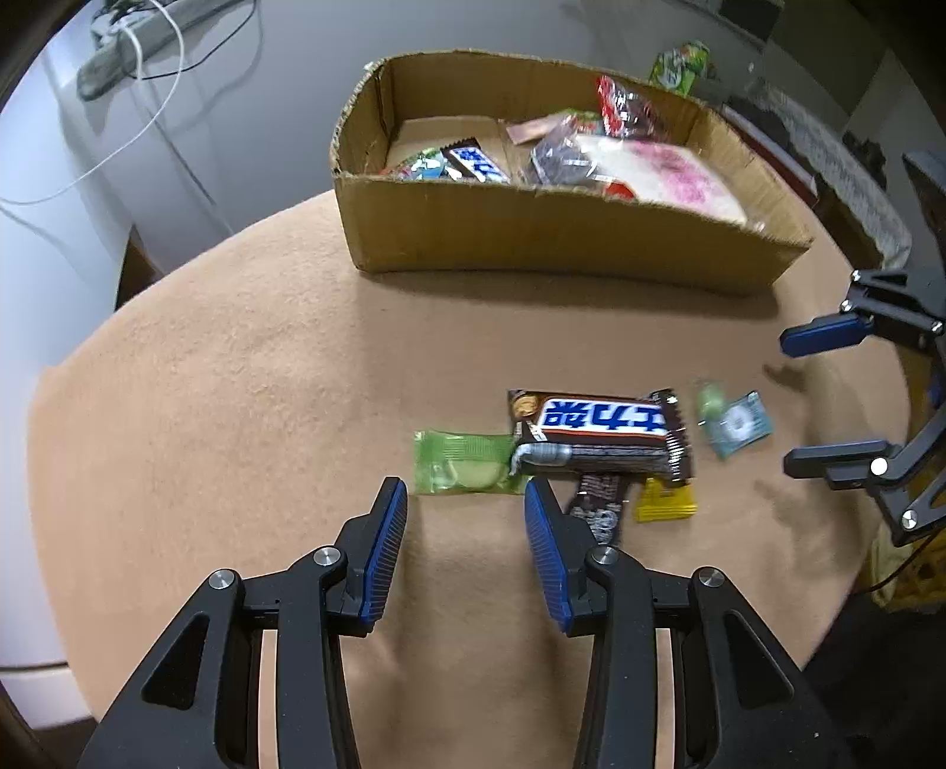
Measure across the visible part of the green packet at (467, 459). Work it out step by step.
Real span ≈ 2.3 cm
Edge pixels: (467, 433), (467, 492)
Apparent span = 492 - 433 = 59 px
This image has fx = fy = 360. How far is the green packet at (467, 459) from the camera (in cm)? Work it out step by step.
Depth = focal length * real span / apparent span = 360 * 2.3 / 59 = 14.0 cm
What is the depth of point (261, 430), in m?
0.138
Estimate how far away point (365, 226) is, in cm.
13.3
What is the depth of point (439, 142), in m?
0.202
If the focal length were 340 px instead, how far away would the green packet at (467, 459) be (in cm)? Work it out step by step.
Depth = focal length * real span / apparent span = 340 * 2.3 / 59 = 13.3 cm
